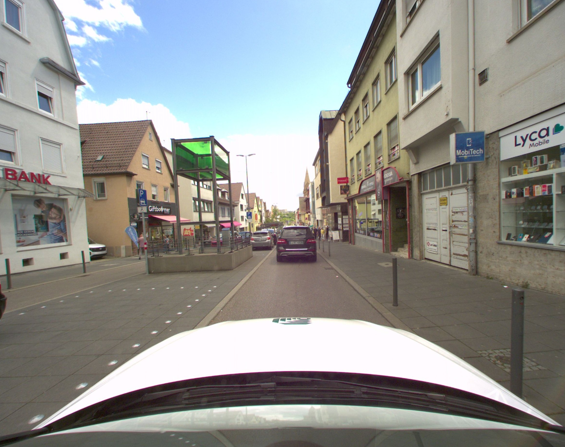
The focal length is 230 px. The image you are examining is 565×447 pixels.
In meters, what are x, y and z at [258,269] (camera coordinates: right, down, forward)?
(-0.89, 1.76, 9.04)

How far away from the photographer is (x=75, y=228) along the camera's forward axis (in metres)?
13.7

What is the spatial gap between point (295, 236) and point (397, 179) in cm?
481

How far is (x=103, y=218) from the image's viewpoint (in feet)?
60.0

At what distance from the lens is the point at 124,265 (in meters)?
13.0

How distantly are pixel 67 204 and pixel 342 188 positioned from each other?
17188 millimetres

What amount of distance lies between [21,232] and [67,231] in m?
2.17

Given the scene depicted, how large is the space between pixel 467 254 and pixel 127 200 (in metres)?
20.7

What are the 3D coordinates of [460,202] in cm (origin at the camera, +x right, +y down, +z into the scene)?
(504, -59, 651)

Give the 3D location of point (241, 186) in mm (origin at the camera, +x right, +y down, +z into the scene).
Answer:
(-9721, -8723, 57247)

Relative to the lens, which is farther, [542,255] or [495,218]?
[495,218]

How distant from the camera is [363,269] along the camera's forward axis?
7949mm

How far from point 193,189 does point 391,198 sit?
1016 inches

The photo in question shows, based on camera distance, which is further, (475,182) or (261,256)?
(261,256)

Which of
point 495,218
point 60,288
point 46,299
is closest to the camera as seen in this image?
point 495,218

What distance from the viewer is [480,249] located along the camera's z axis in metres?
5.67

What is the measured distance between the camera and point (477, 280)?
17.3ft

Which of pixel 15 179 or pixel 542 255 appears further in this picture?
pixel 15 179

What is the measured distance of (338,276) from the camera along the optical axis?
7343 millimetres

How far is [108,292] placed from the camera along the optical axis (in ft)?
20.8

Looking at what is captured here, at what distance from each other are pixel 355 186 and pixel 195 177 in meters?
10.5

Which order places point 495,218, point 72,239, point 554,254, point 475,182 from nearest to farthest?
point 554,254, point 495,218, point 475,182, point 72,239

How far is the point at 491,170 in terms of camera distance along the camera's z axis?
17.2ft
